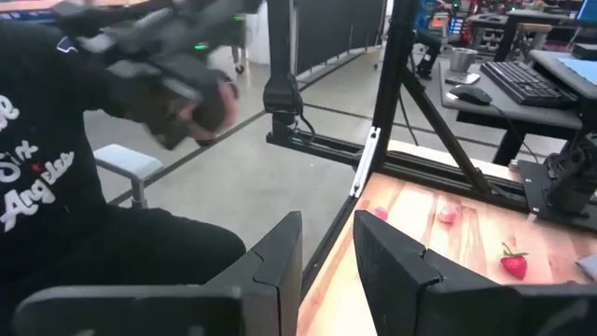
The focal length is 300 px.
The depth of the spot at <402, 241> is 7.9 centimeters.
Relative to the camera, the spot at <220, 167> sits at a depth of 222.5 centimeters.
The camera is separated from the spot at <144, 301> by 3.5 centimeters.
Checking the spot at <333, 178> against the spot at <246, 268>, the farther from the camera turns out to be the spot at <333, 178>.
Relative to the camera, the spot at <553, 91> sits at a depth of 90.6 centimeters.
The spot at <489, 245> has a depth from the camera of 51.0 centimeters.
